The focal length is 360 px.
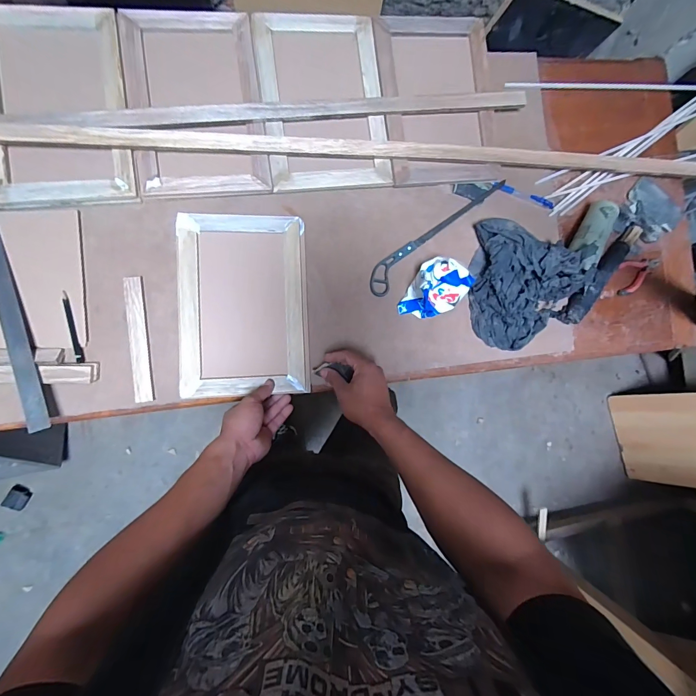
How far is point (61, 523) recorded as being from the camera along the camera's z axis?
127.0cm

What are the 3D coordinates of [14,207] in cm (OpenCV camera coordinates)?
(-50.8, -21.3, 55.5)

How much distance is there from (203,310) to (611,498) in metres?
1.831

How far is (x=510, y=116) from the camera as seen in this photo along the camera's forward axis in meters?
0.680

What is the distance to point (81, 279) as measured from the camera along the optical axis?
1.874 feet

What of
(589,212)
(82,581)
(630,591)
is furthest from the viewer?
(630,591)

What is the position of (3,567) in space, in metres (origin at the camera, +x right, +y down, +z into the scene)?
(-1.172, 0.746, 1.223)

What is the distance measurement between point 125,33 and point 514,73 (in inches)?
26.88

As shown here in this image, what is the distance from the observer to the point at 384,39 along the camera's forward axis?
0.647 metres

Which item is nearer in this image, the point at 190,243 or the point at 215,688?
the point at 215,688

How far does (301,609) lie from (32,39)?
0.861m

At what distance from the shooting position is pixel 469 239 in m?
0.676

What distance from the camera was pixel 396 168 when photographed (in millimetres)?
637

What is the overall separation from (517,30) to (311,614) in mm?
1357

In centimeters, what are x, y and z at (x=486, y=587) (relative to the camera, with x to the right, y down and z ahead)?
(13.3, 23.1, 34.2)

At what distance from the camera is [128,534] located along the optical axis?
36.1 cm

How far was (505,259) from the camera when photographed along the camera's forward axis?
627 mm

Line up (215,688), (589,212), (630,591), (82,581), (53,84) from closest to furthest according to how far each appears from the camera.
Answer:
1. (215,688)
2. (82,581)
3. (53,84)
4. (589,212)
5. (630,591)

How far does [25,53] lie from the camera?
566mm

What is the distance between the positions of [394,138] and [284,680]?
0.721 metres

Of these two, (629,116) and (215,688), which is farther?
(629,116)

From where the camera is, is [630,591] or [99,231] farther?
[630,591]

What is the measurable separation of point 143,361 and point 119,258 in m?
0.171
